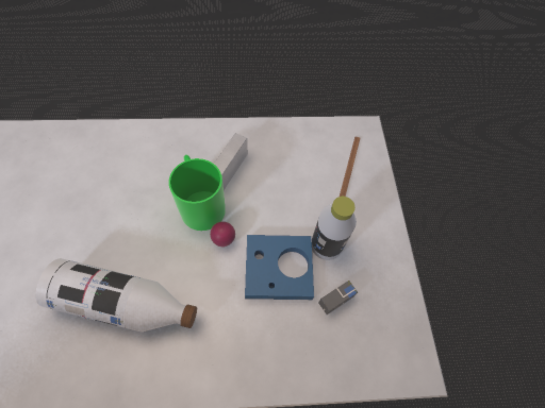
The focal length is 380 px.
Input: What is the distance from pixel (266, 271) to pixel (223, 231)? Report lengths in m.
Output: 0.090 meters
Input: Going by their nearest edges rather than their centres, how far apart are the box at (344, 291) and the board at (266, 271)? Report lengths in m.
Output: 0.009 meters
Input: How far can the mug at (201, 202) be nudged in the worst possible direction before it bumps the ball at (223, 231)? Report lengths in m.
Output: 0.006 meters
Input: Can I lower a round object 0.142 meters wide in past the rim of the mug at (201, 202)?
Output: no
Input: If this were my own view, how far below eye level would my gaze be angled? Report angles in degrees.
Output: 61°
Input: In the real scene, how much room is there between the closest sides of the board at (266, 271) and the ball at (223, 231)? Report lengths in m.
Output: 0.018 meters
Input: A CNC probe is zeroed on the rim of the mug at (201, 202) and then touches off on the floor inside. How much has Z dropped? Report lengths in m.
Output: 0.091 meters
